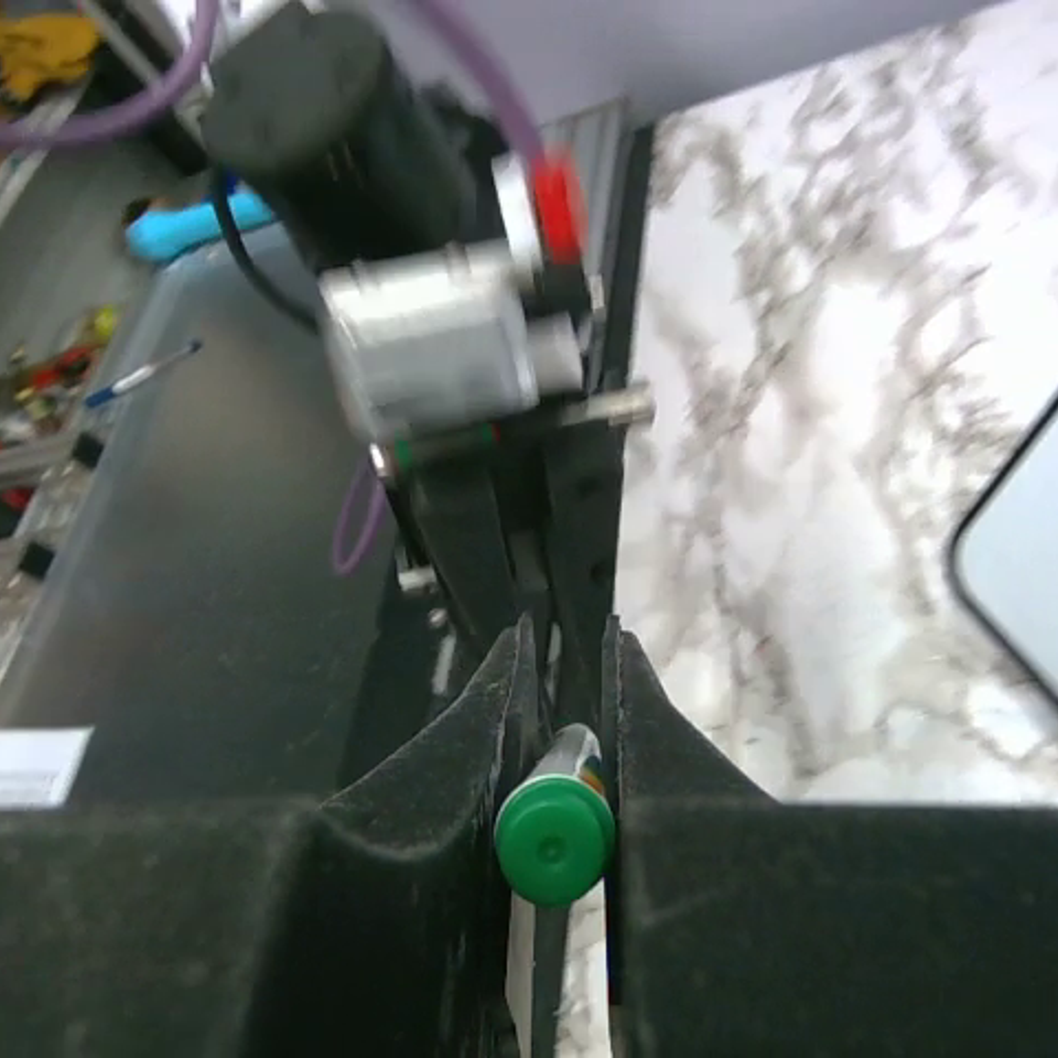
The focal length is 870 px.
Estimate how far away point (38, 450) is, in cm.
83.0
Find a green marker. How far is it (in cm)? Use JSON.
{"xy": [554, 832], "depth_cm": 7.7}
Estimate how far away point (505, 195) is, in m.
0.182
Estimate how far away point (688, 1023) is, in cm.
3.4
